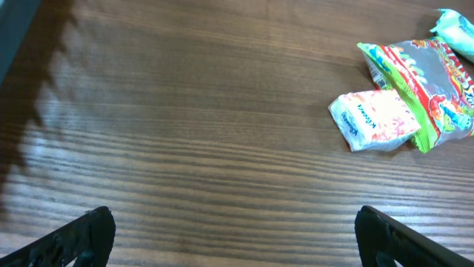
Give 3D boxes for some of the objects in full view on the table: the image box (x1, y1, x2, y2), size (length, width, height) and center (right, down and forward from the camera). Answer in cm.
colorful candy bag: [329, 90, 421, 151]; [7.1, 6.0, 3.3]; [13.7, -1.0, 24.3] cm

